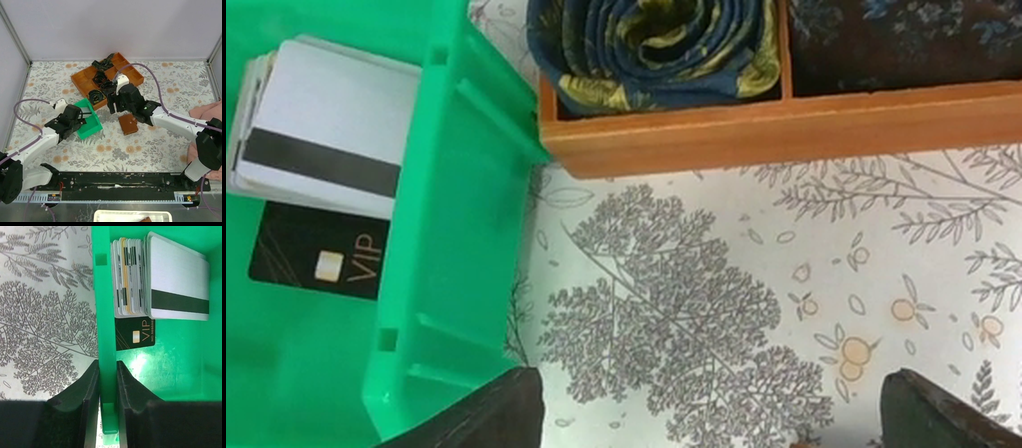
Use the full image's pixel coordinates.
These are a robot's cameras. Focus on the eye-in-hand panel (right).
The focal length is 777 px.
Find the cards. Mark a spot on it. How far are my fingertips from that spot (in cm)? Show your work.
Where the fingertips would meet: at (710, 387), depth ≈ 14.9 cm
Cards: at (334, 122), depth ≈ 27.5 cm
Forward = object depth − fingertip depth = 27.5 − 14.9 = 12.6 cm
Right of the fingertips ≈ -13.5 cm
Down from the fingertips ≈ -7.9 cm
Straight-line distance = √(forward² + right² + down²) = √(12.6² + (-13.5)² + (-7.9)²) = 20.1 cm
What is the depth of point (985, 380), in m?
0.291
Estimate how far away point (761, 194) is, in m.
0.312
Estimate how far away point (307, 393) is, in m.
0.305
